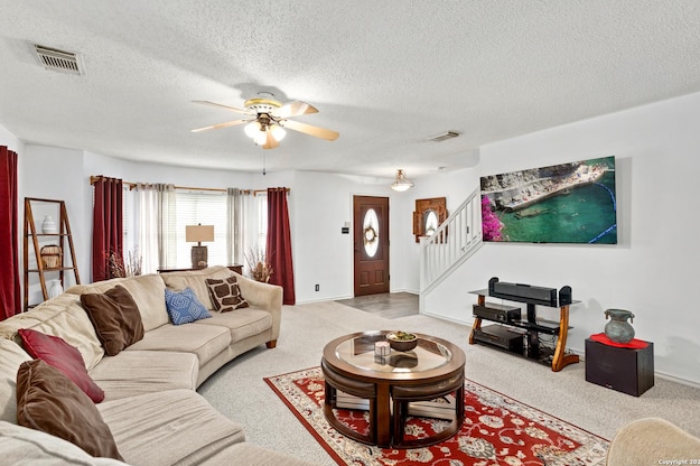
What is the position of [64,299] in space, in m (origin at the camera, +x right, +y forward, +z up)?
(-2.11, 2.69, -0.49)

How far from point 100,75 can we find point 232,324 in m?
2.31

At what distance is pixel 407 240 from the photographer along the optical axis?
8.14 m

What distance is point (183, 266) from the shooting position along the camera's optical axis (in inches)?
250

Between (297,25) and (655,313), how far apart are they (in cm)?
387

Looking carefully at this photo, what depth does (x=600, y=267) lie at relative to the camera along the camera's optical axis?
3764 mm

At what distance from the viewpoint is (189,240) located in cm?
582

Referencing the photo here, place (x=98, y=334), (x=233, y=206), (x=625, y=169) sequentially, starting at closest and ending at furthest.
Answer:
(x=98, y=334) → (x=625, y=169) → (x=233, y=206)

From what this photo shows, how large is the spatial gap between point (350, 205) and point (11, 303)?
519 centimetres

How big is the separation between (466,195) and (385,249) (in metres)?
2.08

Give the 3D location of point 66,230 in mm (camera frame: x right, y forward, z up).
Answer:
(-3734, 4802, 37)

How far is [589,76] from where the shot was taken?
2723 millimetres

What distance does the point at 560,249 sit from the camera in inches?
161

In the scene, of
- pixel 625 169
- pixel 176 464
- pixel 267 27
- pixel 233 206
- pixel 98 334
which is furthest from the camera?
pixel 233 206

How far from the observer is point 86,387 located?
1847mm

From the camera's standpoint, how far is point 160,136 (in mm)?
4244

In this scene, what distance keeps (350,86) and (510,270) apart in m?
3.14

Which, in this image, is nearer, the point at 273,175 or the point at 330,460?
the point at 330,460

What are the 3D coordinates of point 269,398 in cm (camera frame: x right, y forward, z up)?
(-65, 294, -133)

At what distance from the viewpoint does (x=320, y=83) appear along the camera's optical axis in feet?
9.04

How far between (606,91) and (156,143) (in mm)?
4828

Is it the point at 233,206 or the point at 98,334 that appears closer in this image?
the point at 98,334

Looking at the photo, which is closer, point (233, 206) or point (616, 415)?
point (616, 415)
